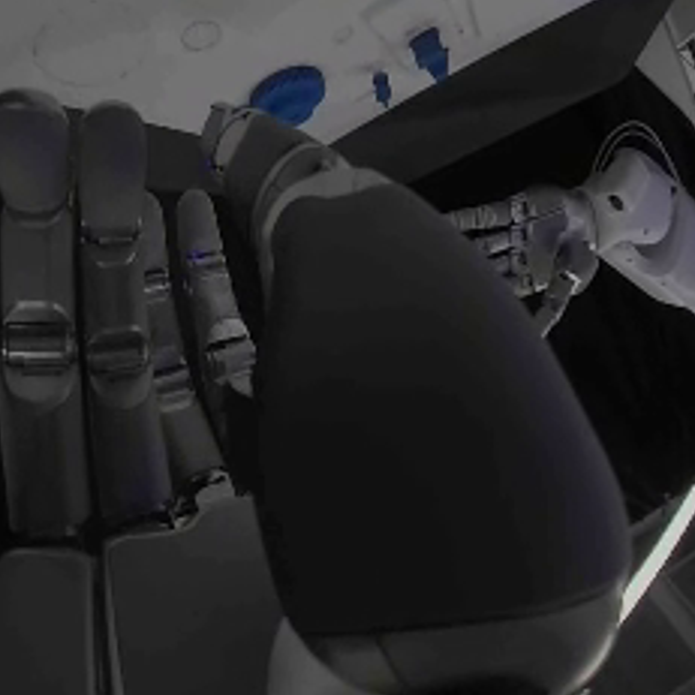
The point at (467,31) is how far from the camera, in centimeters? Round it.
27 centimeters.

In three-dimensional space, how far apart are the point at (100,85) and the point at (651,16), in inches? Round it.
23 inches.

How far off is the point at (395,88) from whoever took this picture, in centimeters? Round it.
33 centimeters.

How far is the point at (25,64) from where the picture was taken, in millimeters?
138 millimeters.

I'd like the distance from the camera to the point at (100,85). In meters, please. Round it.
0.18 meters.

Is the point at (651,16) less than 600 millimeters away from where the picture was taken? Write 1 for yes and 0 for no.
1

